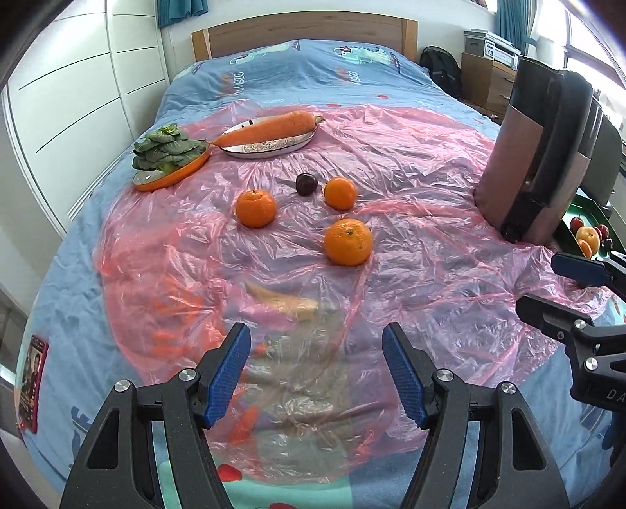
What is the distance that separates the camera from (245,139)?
36.6 cm

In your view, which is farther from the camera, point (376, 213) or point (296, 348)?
point (376, 213)

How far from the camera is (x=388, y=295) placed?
0.195m

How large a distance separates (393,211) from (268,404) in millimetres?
228

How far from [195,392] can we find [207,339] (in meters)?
0.114

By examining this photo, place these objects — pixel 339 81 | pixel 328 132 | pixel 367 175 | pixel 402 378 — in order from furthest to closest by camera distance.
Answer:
pixel 339 81
pixel 328 132
pixel 367 175
pixel 402 378

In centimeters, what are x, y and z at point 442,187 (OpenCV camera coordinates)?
(17.4, -10.4, 28.2)

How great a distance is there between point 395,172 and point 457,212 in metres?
0.098

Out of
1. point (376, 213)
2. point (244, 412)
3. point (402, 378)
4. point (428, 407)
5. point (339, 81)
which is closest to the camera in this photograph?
point (428, 407)

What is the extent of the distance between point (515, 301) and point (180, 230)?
367 mm

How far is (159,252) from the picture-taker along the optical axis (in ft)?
0.727

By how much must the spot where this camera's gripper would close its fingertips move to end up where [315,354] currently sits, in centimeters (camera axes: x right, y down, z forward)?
(0.1, 3.1, 3.8)

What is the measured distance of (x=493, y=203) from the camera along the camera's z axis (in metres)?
0.247

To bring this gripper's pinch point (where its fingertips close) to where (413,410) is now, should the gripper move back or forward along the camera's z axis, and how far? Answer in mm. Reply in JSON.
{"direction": "back", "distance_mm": 61}

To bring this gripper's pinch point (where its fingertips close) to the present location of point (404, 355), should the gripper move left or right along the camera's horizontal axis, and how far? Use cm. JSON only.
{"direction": "right", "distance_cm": 3.7}

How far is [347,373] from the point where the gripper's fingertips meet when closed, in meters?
0.055

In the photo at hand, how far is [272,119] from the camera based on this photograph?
1.215ft

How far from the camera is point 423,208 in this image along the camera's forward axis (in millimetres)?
257

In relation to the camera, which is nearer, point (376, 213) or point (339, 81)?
point (376, 213)

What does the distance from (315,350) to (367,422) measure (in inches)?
2.60

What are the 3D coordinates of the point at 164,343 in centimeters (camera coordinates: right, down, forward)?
(-12.5, 6.6, 16.6)

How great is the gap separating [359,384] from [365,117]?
522 mm

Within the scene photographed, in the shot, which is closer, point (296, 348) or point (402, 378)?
point (402, 378)

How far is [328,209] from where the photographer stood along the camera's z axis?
265mm

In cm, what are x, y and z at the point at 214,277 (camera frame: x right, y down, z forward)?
(-9.2, 1.2, 20.8)

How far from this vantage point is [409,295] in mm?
193

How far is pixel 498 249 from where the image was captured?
21.2 cm
